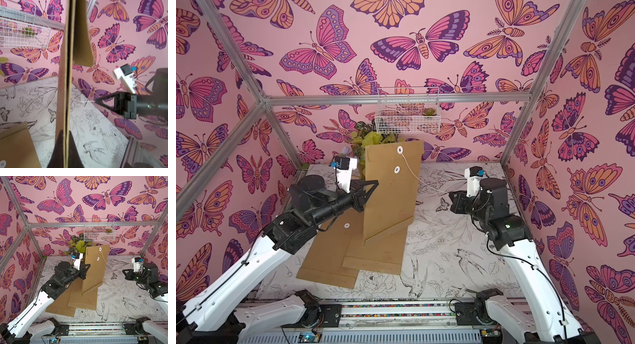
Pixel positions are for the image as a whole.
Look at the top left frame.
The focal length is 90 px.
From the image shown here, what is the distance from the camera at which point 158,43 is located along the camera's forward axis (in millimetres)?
573

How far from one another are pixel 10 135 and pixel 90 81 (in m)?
0.642

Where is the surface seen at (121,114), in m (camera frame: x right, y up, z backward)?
(0.106, -0.086, -0.311)

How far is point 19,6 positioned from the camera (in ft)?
1.206

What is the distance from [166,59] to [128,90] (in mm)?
399

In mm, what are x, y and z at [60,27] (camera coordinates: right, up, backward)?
(-156, 344, -586)

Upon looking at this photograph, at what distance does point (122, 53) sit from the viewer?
0.666m

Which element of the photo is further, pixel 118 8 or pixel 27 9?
pixel 118 8

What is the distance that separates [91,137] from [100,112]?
229 millimetres

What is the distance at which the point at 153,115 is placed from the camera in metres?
0.304

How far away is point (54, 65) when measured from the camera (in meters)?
0.793

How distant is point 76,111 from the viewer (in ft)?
2.201

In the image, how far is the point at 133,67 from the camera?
653mm

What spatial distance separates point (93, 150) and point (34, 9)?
2.458 feet

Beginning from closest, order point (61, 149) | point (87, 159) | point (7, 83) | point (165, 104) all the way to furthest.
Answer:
point (61, 149) → point (165, 104) → point (87, 159) → point (7, 83)

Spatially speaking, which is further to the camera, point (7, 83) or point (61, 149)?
point (7, 83)

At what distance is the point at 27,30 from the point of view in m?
0.406
